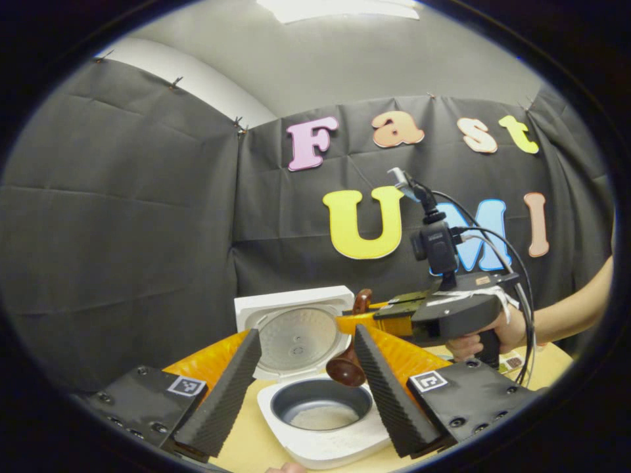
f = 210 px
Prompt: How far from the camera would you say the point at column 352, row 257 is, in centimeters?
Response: 86 cm

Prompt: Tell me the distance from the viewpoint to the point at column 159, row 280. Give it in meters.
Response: 0.63 m

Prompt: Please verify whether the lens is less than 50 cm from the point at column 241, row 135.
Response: No

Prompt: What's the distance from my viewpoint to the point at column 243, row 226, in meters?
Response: 1.03 m

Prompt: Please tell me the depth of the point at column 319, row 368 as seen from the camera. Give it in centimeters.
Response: 45 cm

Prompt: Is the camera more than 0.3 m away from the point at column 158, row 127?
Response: Yes

